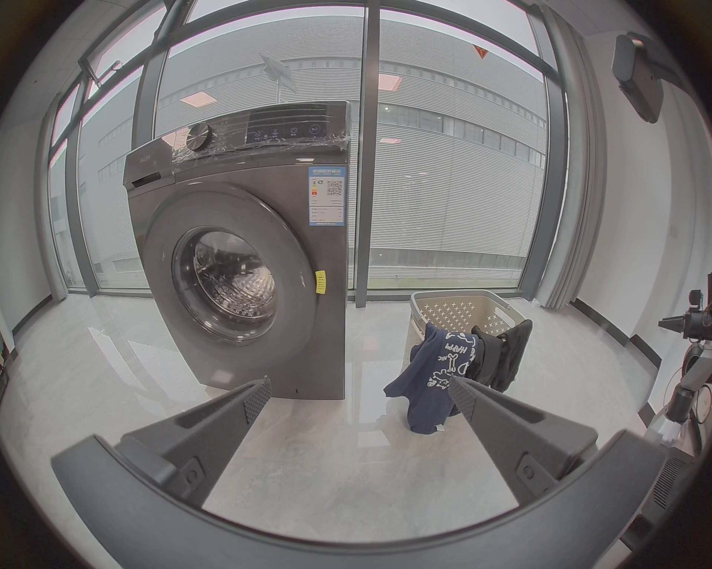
how about the spot at column 297, row 379, is it farther than 300 millimetres from the camera Answer: yes
How far from the spot at column 309, row 397 is the spot at column 423, row 337? Answer: approx 436 millimetres
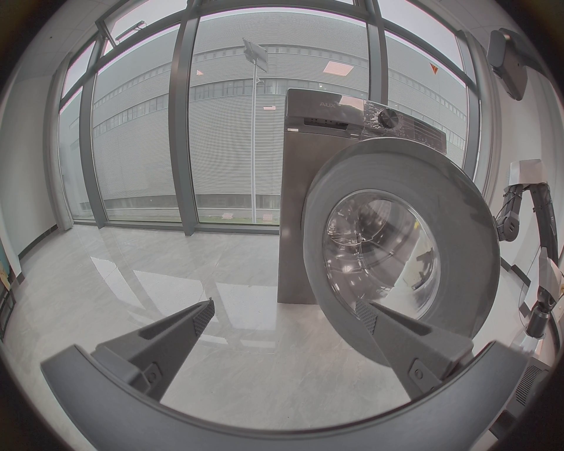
how about the spot at column 195, row 351, is it farther than 200 millimetres from the camera Answer: yes
How far from the spot at column 156, row 309 is the spot at column 241, row 275? Answer: approx 501 millimetres
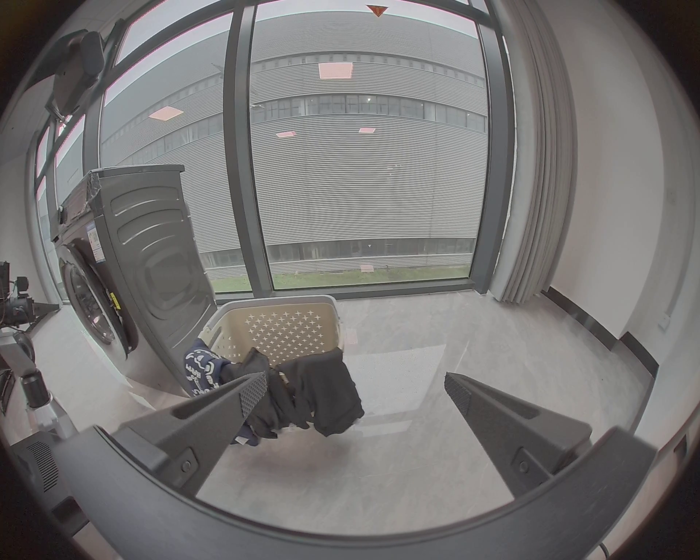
how about the spot at column 256, row 291, is it farther than 2000 millimetres from the camera Answer: no
How far from the spot at column 380, row 331 is the spot at column 189, row 277? Answer: approx 886 millimetres
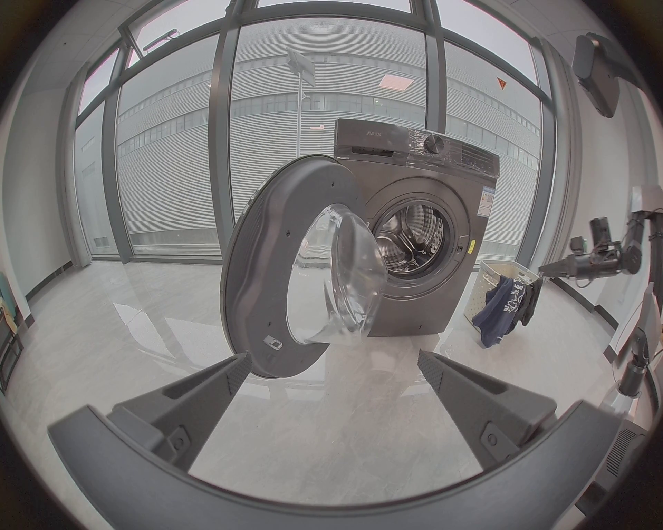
how about the spot at column 410, row 275, is it farther than 300 millimetres from the camera Answer: yes
How far from the spot at column 175, row 259 is the spot at column 361, row 368? Answer: approx 1753 millimetres
